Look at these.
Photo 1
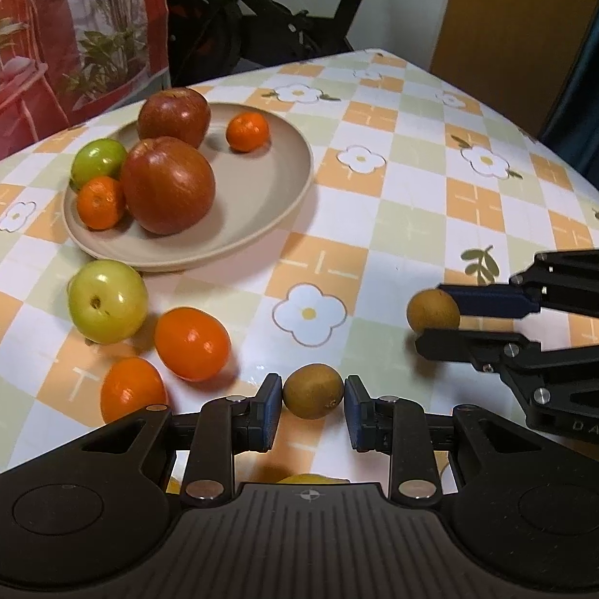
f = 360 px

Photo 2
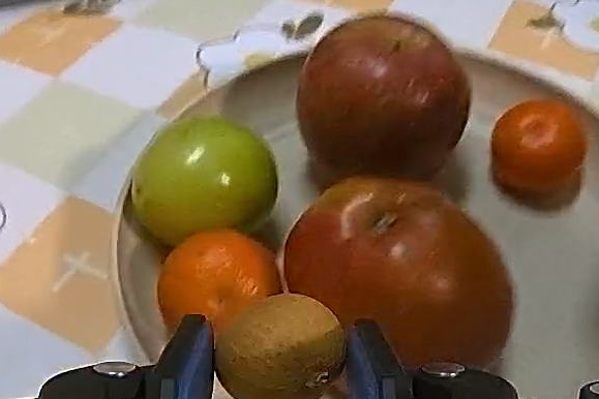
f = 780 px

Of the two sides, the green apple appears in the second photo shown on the left.
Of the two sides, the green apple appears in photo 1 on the left.
